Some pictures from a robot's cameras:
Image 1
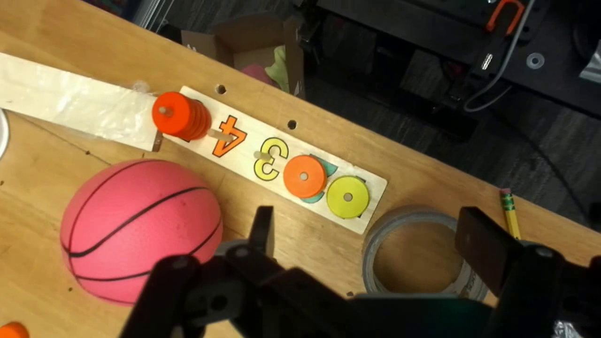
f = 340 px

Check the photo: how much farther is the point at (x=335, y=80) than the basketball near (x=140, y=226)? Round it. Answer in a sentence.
The distance from the camera to the point at (x=335, y=80) exceeds that to the basketball near (x=140, y=226) by 94 cm.
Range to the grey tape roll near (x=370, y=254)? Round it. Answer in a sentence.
From where the picture was taken, the grey tape roll near (x=370, y=254) is about 26 cm away.
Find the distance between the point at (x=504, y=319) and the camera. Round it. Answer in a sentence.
From the lens, the point at (x=504, y=319) is about 8 cm away.
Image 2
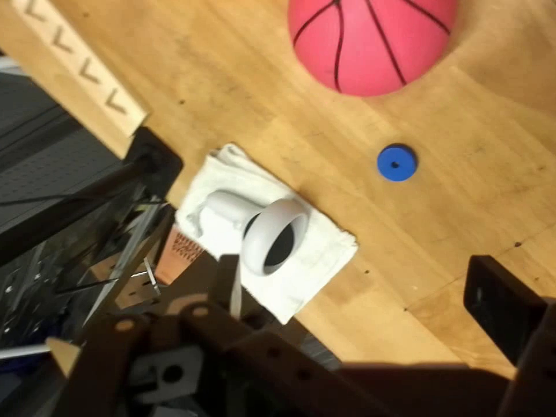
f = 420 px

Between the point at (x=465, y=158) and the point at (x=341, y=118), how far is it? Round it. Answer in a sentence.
From the point at (x=341, y=118) to the point at (x=465, y=158) it is 13 cm.
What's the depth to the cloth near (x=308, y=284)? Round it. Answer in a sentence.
The estimated depth of the cloth near (x=308, y=284) from the camera is 56 cm.
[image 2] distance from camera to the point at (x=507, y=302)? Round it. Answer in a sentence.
Looking through the camera, the point at (x=507, y=302) is about 13 cm away.
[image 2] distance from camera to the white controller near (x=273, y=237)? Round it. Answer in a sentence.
In camera coordinates, the white controller near (x=273, y=237) has a depth of 44 cm.
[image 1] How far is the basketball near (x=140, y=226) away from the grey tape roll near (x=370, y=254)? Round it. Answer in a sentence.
As the crow flies, the basketball near (x=140, y=226) to the grey tape roll near (x=370, y=254) is 17 cm.
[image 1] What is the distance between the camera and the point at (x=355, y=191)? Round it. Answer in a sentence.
The camera sees the point at (x=355, y=191) at a depth of 29 cm.
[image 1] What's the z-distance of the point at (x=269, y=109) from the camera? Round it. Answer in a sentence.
The range from the camera to the point at (x=269, y=109) is 33 cm.
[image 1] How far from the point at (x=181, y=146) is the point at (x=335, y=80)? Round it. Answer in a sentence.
Measured point to point, the point at (x=335, y=80) and the point at (x=181, y=146) are 90 cm apart.
